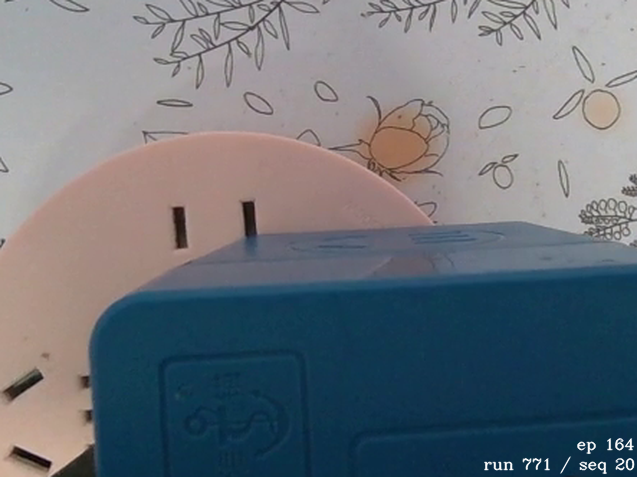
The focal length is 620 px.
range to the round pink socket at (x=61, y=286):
12.1 cm
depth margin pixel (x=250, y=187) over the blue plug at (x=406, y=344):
6.6 cm
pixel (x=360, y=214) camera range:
12.1 cm
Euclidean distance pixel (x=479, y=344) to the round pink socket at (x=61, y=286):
8.9 cm
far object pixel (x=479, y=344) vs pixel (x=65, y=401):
pixel (x=65, y=401)
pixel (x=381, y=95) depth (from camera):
14.1 cm
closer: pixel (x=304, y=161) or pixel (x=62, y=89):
pixel (x=304, y=161)
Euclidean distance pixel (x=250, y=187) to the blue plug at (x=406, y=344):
7.2 cm
